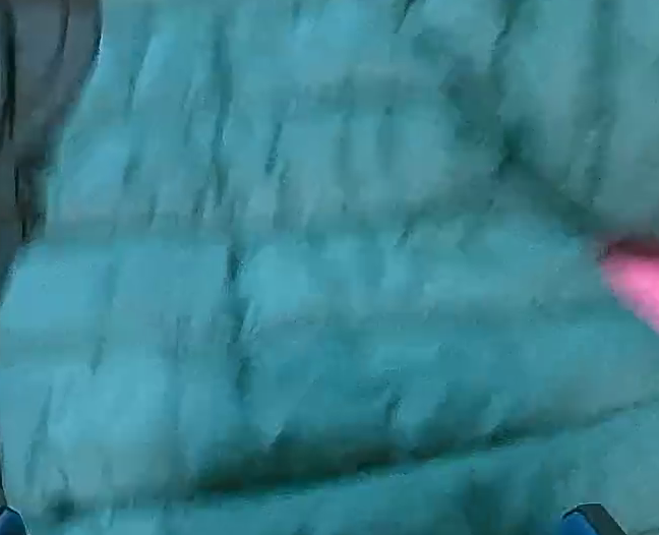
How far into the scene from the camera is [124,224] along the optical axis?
0.186 m

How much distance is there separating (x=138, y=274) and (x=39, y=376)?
44mm

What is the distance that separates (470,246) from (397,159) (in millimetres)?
41

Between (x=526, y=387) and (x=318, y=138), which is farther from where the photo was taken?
(x=318, y=138)

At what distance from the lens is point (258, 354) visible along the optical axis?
0.487 feet

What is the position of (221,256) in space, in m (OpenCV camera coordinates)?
(-0.032, -0.003, 0.183)

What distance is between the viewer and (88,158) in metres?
0.198

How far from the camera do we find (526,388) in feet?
0.478

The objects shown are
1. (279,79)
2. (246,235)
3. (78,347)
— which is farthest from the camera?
(279,79)

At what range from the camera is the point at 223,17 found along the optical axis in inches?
9.12

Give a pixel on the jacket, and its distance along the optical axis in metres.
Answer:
(276, 242), 0.191 metres

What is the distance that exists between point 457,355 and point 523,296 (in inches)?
1.62

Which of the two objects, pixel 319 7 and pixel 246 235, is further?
pixel 319 7

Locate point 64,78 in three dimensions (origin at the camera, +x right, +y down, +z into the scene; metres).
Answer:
(-0.096, -0.071, 0.209)

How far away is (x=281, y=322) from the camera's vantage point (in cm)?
16.1

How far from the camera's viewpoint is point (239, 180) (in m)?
0.203

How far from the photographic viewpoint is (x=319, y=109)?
22.1cm

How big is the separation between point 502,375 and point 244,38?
6.25 inches
